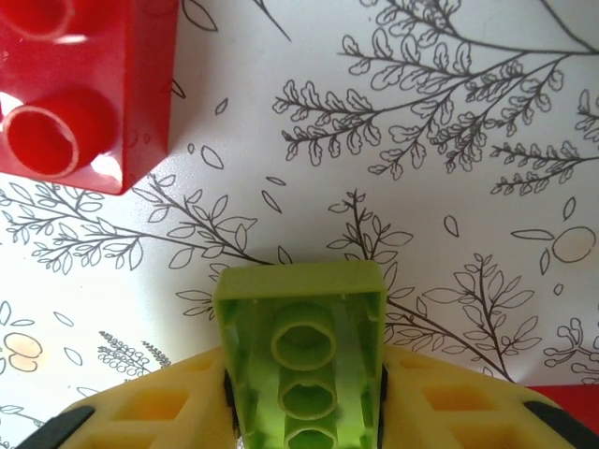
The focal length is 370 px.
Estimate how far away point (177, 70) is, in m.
0.062
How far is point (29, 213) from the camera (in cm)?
7.3
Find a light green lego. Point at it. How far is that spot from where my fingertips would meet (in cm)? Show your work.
Where the fingertips would meet: at (306, 363), depth ≈ 9.3 cm
Light green lego: at (302, 326), depth ≈ 7.6 cm
Forward = object depth - fingertip depth = 7.6 - 9.3 = -1.7 cm
Right of the fingertips ≈ -0.1 cm
Down from the fingertips ≈ -1.4 cm
Total distance = √(forward² + right² + down²) = √((-1.7)² + (-0.1)² + (-1.4)²) = 2.2 cm
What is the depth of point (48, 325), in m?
0.086
